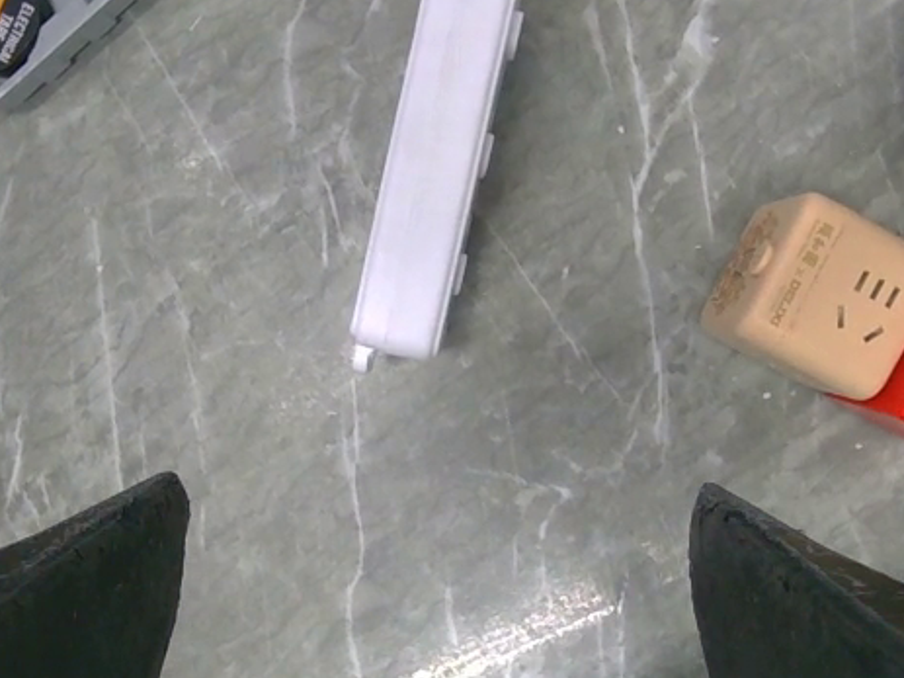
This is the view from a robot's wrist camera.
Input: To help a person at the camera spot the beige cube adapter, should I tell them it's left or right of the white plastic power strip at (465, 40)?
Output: right
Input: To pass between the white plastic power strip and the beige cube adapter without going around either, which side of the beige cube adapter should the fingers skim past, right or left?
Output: left
